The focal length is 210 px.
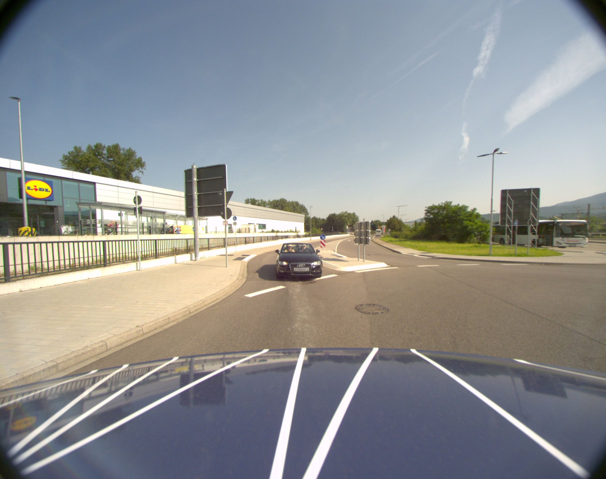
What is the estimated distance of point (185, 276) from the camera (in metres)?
9.01

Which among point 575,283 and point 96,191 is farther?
point 96,191

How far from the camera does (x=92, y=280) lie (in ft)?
23.9

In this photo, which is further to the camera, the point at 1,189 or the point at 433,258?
the point at 1,189

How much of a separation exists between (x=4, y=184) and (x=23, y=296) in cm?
2406

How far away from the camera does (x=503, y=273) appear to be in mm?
10532

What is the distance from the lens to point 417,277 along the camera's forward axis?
9.12 metres

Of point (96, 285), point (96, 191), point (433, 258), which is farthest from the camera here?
point (96, 191)

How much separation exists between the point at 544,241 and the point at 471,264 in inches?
700

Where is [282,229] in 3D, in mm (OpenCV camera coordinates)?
(-6004, -3321, 58119)

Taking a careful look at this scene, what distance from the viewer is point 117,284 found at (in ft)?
23.1

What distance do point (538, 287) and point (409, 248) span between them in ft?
65.3

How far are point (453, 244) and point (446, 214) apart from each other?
9.13m

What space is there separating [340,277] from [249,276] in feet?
13.0

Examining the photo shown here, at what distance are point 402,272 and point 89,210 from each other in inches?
914

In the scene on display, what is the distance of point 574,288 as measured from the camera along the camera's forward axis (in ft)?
23.3

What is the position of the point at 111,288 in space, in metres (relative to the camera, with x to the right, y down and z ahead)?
(-6.01, 1.44, 6.62)

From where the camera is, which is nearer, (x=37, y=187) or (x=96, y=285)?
(x=96, y=285)

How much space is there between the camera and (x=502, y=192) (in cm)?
2119

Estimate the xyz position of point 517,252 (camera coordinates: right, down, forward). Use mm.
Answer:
(17973, 941, 17977)

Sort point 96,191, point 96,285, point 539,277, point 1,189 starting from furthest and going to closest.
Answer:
1. point 96,191
2. point 1,189
3. point 539,277
4. point 96,285

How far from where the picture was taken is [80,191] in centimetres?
2339

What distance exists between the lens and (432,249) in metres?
22.8
